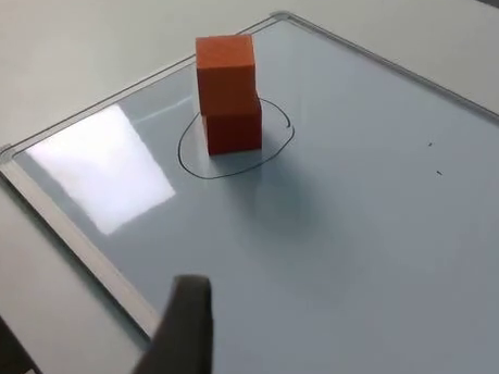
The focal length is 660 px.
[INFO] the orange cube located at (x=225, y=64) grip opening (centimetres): 5
